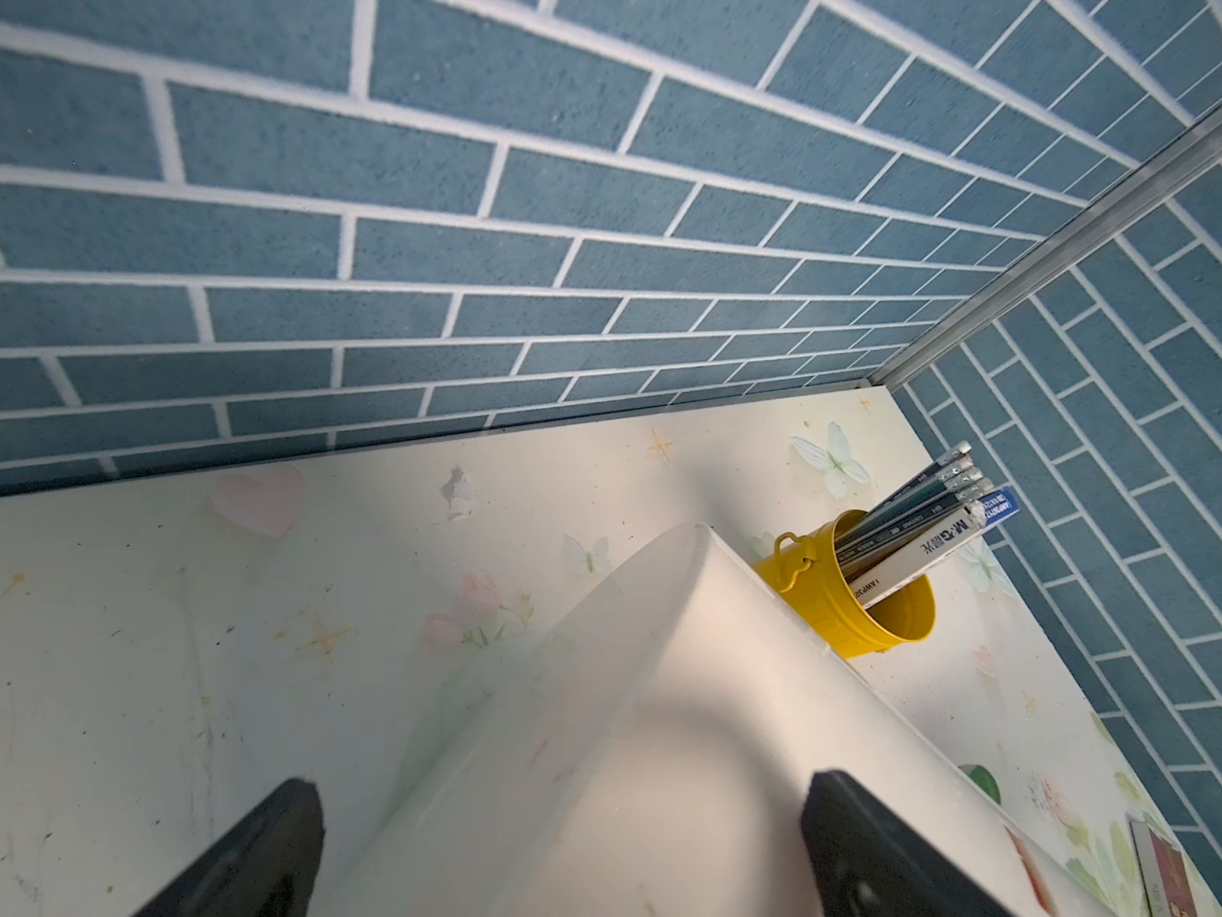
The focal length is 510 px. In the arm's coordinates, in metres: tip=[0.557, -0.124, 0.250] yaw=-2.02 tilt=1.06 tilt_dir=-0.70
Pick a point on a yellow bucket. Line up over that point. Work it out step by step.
Yellow bucket: at (802, 571)
Spot straight below the gripper: (564, 782)
Offset right in the image ≈ 0.255 m
Offset up in the image ≈ 0.137 m
Image right, in the arm's axes = (cos(yaw), sin(yaw)) = (cos(-2.02), sin(-2.02)) = (-0.434, -0.901)
Image up, in the arm's axes = (-sin(yaw), cos(yaw)) = (0.901, -0.434)
Move = offset right × image right + offset up × image up = 0.255 × (-0.434, -0.901) + 0.137 × (0.901, -0.434) = (0.013, -0.289) m
Target = tip + move = (0.557, -0.124) + (0.013, -0.289) = (0.570, -0.413) m
Distance to move = √(0.013² + (-0.289)²) = 0.289 m
Lined up before moving (within 0.02 m)? 0.289 ≥ 0.02, so no
